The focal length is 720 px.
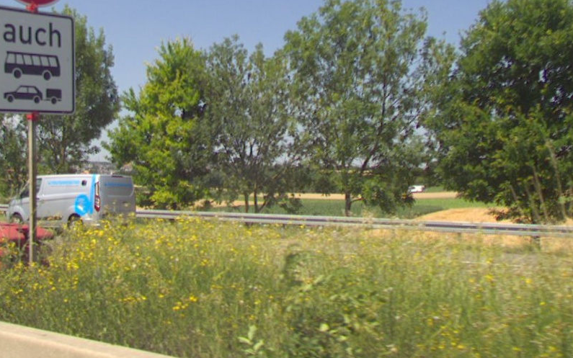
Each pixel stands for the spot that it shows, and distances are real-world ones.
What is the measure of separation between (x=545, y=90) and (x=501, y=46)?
5.93ft

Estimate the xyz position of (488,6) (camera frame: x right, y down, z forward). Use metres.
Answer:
(6.23, -5.31, 24.12)

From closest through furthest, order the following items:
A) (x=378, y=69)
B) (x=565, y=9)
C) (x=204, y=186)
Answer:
(x=565, y=9) < (x=378, y=69) < (x=204, y=186)

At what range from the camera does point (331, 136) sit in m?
28.0

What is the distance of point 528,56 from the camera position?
2278 cm

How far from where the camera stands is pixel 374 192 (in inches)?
1041

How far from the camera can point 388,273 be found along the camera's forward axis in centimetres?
1390

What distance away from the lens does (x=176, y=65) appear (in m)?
31.2

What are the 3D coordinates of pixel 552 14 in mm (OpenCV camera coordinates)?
(7690, -4736, 22847)

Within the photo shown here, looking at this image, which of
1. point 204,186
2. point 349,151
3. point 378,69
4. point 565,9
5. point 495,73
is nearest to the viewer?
point 565,9

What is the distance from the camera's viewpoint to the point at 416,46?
26043mm

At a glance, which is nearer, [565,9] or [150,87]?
[565,9]

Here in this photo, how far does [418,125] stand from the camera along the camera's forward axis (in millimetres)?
28488

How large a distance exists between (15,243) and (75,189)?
14.4 m

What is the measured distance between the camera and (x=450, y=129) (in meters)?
25.1

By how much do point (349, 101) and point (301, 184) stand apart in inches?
227

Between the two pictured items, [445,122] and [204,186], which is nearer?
[445,122]

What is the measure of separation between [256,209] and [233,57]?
632 cm

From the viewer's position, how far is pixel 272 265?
14.9 metres

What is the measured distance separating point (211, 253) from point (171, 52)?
50.2ft

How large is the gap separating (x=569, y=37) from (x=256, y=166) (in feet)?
42.9

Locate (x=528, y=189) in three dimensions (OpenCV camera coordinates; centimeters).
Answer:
(699, 27, 2286)

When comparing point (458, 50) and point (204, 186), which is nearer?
point (458, 50)
